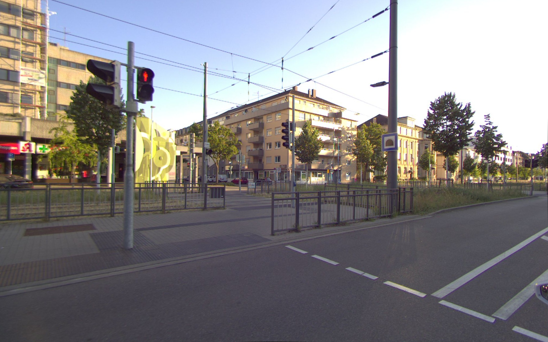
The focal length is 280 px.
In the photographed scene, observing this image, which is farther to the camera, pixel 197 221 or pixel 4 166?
pixel 4 166

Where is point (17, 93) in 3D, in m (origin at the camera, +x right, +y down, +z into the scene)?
(-33.57, -9.91, 36.49)

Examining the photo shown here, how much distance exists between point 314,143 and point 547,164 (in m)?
32.2

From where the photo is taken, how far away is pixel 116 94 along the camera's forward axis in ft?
15.9

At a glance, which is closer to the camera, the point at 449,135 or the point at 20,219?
the point at 20,219

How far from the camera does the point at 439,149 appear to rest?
17.8 meters

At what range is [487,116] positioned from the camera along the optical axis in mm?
23553

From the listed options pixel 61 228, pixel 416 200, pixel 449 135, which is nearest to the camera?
pixel 61 228

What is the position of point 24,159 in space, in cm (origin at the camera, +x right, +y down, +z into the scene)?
(-2902, -151, 3239)

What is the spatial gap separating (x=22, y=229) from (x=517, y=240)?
11.3 meters

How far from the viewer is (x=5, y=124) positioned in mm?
26402

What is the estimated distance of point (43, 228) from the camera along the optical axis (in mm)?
6340

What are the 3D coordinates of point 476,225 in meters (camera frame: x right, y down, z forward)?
(5.97, 1.48, 8.35)

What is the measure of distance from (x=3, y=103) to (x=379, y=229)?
157ft

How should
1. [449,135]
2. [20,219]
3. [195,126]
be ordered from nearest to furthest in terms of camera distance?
[20,219], [449,135], [195,126]

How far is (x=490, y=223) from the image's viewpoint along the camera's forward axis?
877 cm

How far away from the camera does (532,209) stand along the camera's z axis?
1297cm

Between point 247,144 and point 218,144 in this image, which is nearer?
point 218,144

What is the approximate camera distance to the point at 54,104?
4496 centimetres

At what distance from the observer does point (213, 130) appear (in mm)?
42549

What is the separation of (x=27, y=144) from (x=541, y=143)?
2303 inches

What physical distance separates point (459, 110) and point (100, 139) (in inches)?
834

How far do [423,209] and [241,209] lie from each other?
713cm
